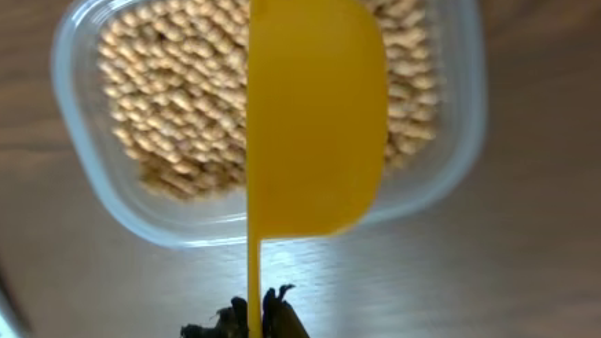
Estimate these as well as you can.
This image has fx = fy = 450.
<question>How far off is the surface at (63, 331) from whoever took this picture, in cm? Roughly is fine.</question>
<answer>31 centimeters</answer>
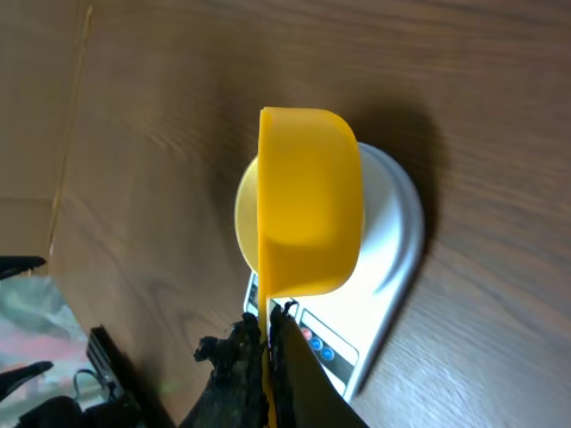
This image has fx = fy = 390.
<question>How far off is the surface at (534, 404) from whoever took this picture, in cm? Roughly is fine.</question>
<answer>27 centimeters</answer>
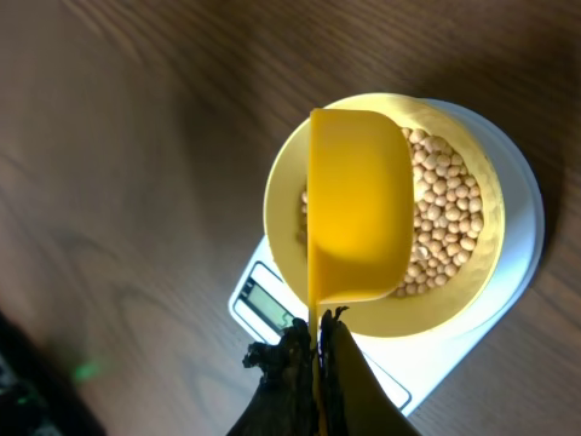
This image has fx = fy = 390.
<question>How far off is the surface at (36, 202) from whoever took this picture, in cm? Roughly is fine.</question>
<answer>46 centimeters</answer>
